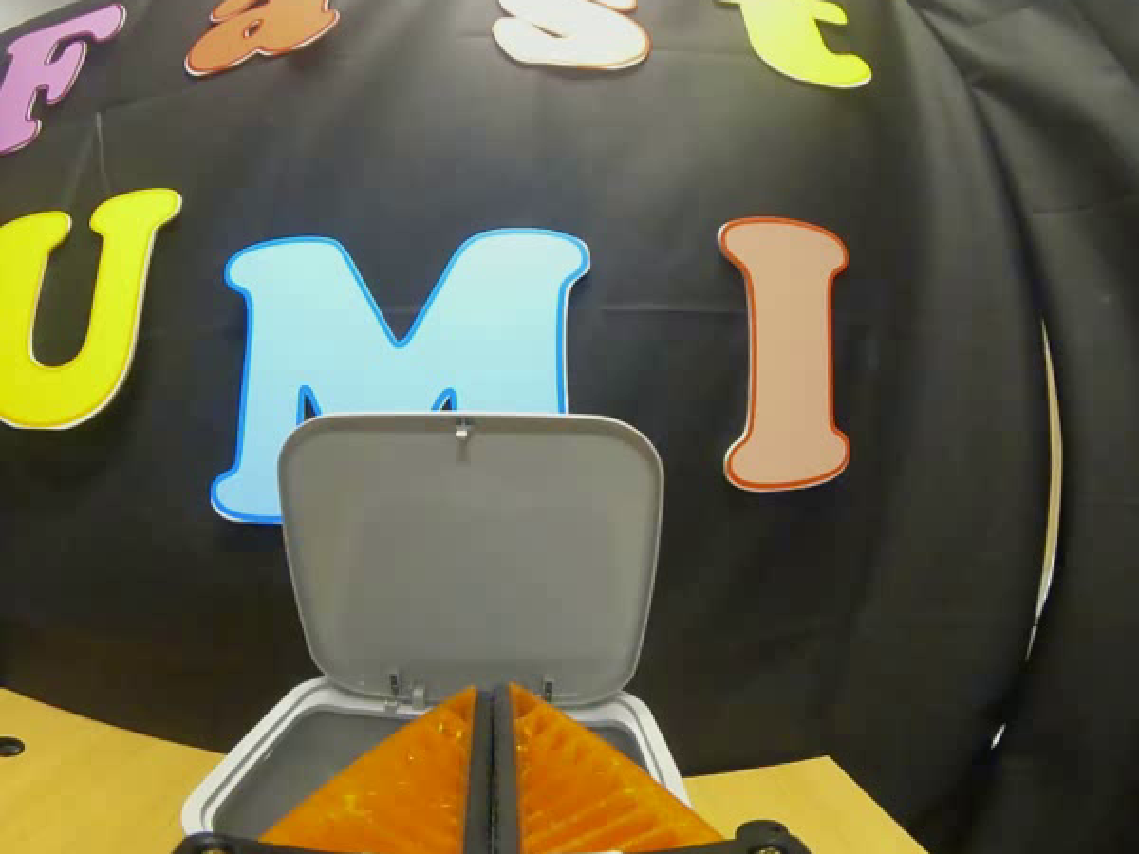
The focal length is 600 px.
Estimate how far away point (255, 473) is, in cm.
54.1
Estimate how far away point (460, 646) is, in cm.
34.1
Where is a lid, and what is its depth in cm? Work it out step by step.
Position in the image: (473, 522)
Edge pixels: (287, 557), (655, 557)
Size in pixels = 655 - 287 = 368 px
Actual size ≈ 21.2 cm
Depth = focal length * actual size / size in pixels = 600 * 21.2 / 368 = 34.6 cm
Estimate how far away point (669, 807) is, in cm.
8.4
